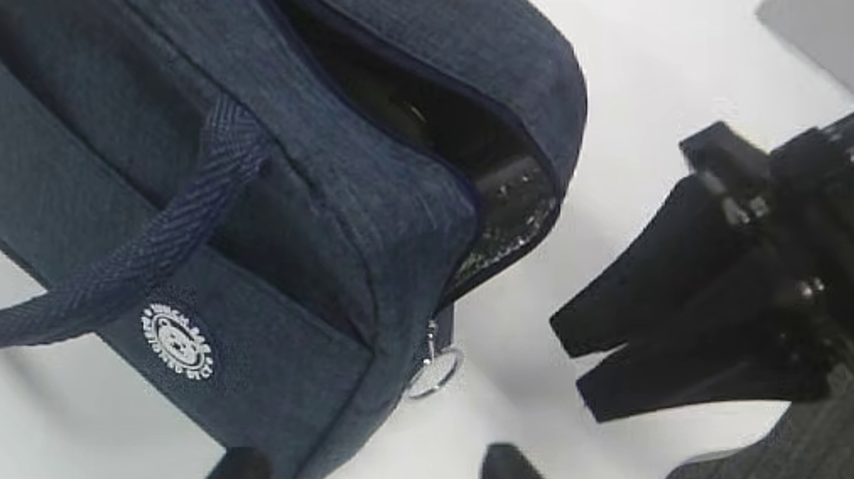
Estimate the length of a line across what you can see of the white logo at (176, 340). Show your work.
Real size ≈ 3.4 cm
Endpoints: (149, 308), (207, 376)
Size in the image = √((207 − 149)² + (376 − 308)²) = 89 px
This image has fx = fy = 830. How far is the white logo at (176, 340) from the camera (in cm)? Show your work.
Depth = focal length × real size / size in the image = 830 × 3.4 / 89 = 31.7 cm
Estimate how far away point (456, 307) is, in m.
0.439
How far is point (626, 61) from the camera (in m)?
0.558
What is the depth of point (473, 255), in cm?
29.2
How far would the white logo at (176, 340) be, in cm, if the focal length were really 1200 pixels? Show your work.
Depth = focal length × real size / size in the image = 1200 × 3.4 / 89 = 45.8 cm
